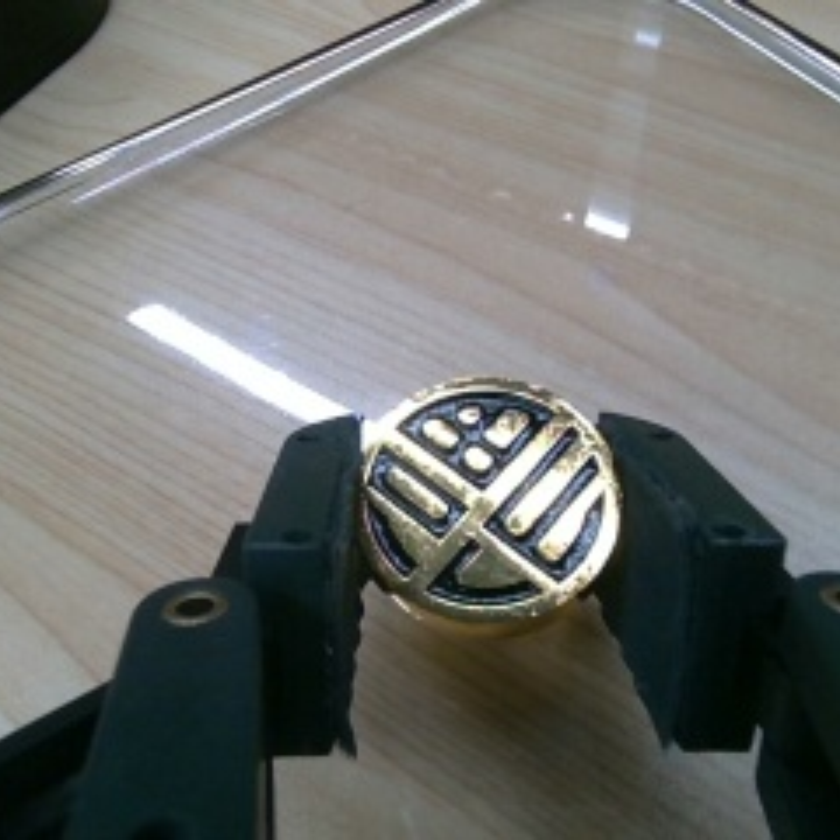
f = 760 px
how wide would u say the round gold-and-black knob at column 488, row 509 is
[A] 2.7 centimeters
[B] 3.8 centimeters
[A]
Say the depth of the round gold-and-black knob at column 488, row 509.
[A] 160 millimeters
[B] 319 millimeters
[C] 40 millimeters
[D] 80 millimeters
[D]
